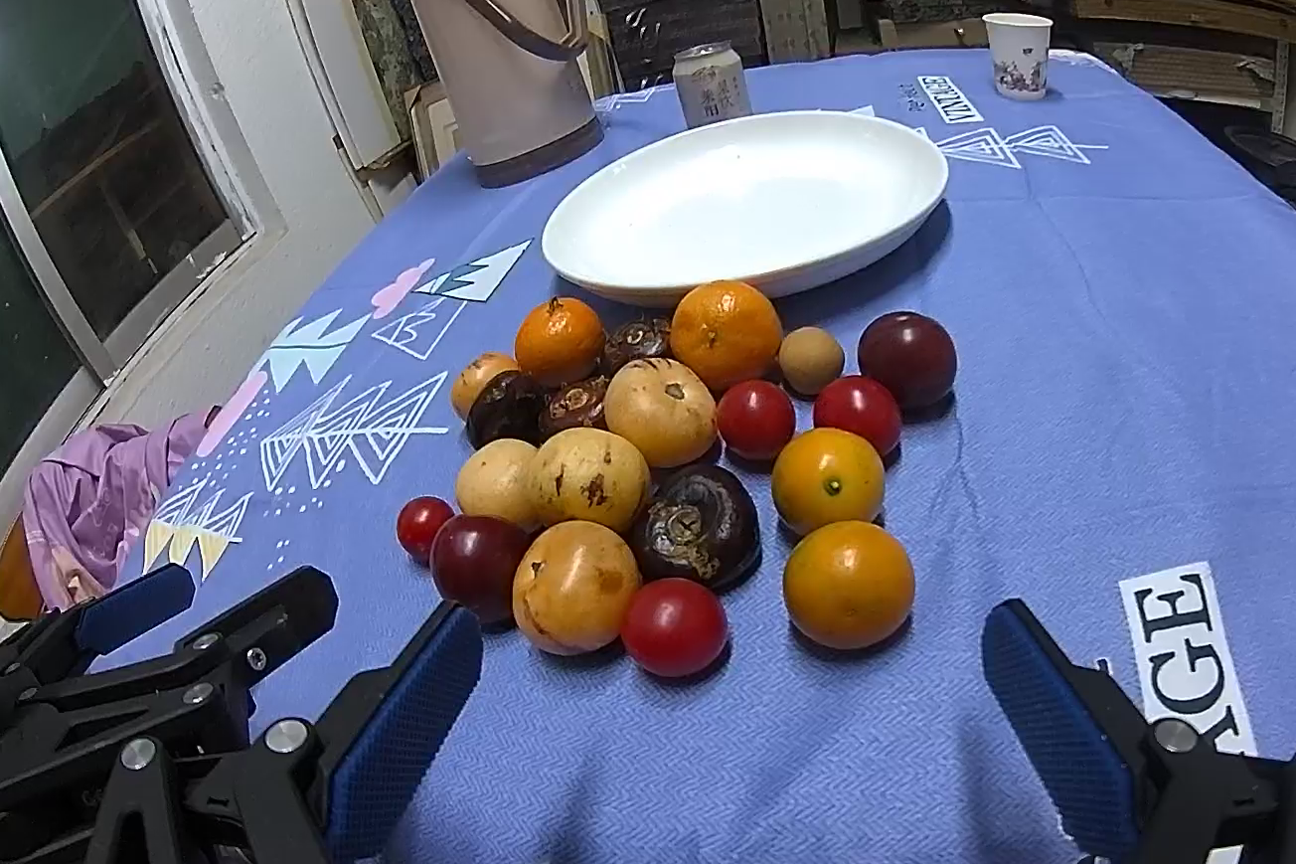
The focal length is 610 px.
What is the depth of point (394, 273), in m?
0.496
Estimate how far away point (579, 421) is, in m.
0.248
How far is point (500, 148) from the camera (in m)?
0.576
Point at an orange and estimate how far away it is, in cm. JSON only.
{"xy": [849, 584], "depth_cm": 15.8}
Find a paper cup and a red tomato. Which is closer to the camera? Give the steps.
Paper cup: at (1019, 53), depth ≈ 45.7 cm
Red tomato: at (675, 624), depth ≈ 16.8 cm
Compare the depths: 16.8 < 45.7
Closer: red tomato
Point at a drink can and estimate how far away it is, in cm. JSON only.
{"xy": [708, 83], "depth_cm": 48.3}
